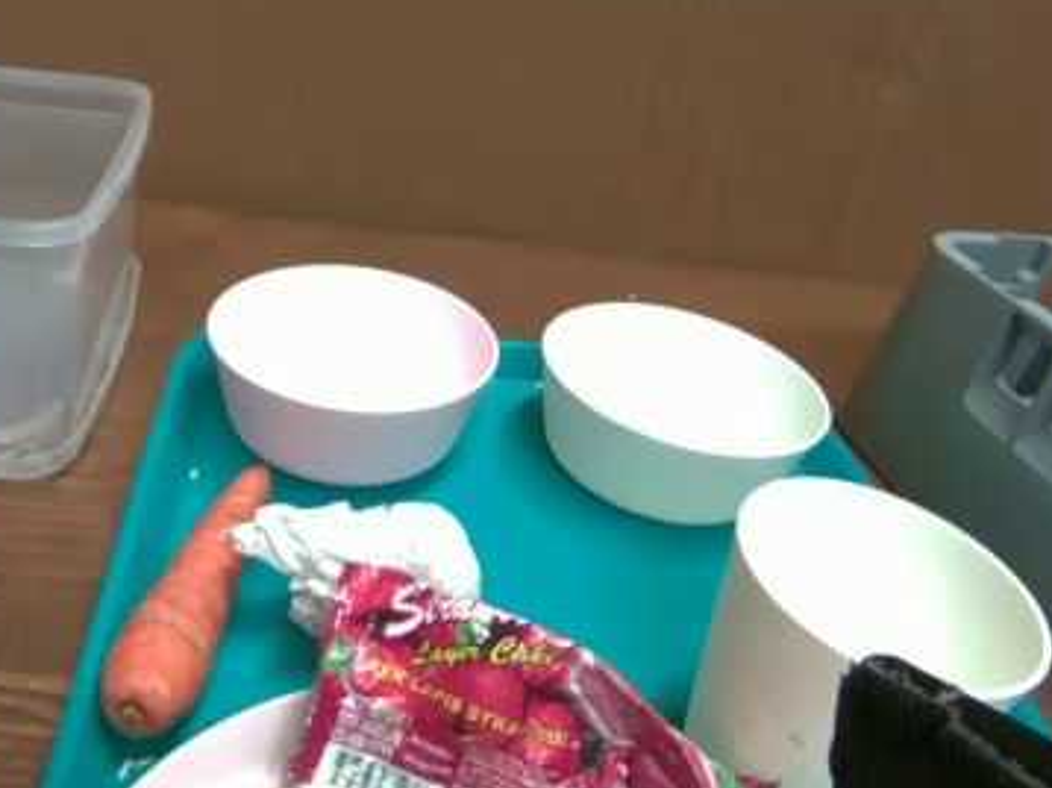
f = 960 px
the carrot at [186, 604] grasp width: 24mm
